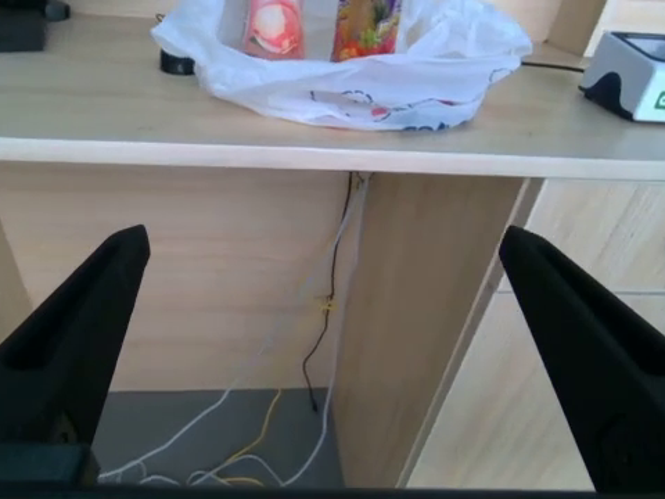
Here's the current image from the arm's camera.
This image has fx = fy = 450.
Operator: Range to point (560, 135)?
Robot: 0.433 meters
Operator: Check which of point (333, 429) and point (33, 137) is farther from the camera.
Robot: point (333, 429)
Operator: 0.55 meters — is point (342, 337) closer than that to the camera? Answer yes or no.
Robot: no
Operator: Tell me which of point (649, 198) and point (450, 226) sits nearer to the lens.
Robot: point (649, 198)
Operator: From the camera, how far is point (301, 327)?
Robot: 1.108 meters
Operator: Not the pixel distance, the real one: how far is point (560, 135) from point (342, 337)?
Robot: 0.713 meters
